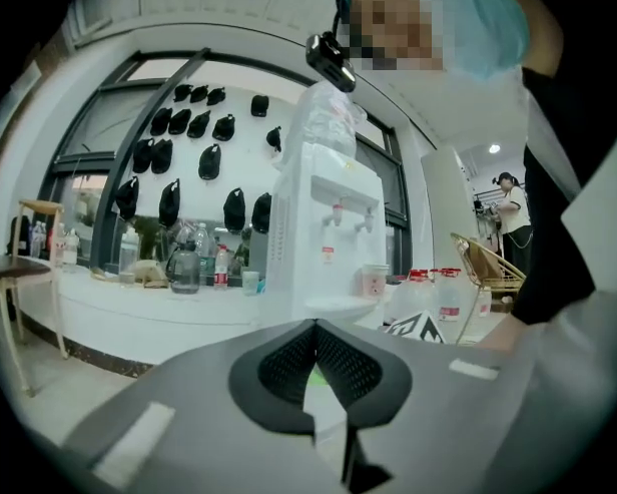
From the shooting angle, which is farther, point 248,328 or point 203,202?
point 203,202

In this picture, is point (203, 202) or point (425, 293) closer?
point (425, 293)

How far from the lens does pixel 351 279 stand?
384 mm

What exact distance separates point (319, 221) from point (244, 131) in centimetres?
106.6

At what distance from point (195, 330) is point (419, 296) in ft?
3.284

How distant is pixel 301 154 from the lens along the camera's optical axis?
0.318 meters

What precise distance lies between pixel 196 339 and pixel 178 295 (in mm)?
181

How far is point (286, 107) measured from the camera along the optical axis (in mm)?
1052

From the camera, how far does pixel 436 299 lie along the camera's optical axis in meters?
0.647

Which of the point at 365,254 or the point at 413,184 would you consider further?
the point at 413,184

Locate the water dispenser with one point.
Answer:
(330, 239)

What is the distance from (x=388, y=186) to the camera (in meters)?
1.470

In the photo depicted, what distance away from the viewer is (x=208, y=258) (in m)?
0.678

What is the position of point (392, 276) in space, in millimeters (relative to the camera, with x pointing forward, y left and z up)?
(1500, -910, -320)

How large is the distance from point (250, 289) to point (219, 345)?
0.616 m

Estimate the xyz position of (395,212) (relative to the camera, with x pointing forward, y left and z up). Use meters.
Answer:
(1.444, -0.919, 0.362)

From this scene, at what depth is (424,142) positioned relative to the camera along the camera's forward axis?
1.670m

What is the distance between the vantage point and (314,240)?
347 millimetres
